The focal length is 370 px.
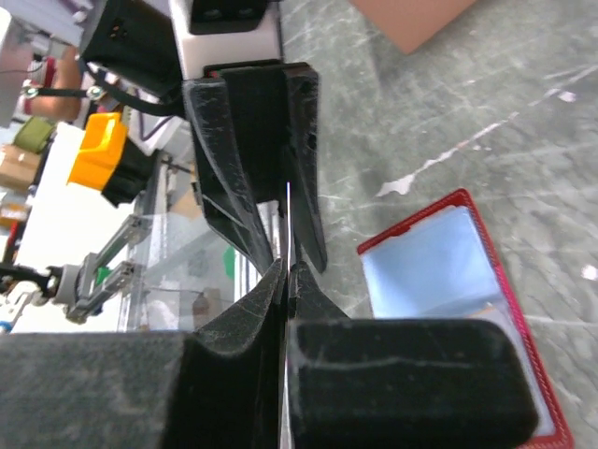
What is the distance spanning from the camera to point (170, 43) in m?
0.251

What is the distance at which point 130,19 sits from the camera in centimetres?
23.4

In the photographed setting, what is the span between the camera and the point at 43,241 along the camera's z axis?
6.872ft

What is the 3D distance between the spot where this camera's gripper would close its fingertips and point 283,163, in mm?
99

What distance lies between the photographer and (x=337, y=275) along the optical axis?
13.22 inches

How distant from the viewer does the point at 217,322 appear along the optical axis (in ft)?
0.287

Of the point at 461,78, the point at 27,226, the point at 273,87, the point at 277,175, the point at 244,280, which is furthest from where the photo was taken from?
the point at 27,226

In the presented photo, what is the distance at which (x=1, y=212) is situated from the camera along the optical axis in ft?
7.867

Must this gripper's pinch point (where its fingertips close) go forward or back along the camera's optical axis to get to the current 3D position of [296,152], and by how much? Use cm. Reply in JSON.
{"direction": "forward", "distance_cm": 7.1}

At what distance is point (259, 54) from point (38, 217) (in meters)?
2.677

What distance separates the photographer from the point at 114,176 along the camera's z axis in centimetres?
85.5

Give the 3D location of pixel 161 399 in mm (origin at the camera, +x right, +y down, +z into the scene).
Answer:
(-12, 15, 30)

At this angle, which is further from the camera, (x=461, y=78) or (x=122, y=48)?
(x=461, y=78)

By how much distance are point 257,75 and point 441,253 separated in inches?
6.53

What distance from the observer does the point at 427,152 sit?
0.298 metres

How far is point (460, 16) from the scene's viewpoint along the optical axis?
31.2 cm

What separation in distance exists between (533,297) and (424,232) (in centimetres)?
8.0

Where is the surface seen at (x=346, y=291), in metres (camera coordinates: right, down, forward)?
(0.035, 0.061, 0.323)

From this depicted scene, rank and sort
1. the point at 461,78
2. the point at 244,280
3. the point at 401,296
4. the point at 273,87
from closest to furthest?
the point at 273,87 → the point at 401,296 → the point at 461,78 → the point at 244,280

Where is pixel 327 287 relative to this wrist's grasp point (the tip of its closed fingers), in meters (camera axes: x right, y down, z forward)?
(0.023, 0.044, 0.192)

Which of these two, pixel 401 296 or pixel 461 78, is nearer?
pixel 401 296

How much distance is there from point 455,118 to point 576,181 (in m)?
0.103

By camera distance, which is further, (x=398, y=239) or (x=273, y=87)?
(x=398, y=239)

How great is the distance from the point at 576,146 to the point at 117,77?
0.304 meters

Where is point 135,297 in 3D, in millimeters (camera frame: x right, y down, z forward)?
(-361, 161, 775)

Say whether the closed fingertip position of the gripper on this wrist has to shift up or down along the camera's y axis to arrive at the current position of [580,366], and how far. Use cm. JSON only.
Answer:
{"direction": "down", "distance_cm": 5.8}

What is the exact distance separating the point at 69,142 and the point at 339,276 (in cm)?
281.8
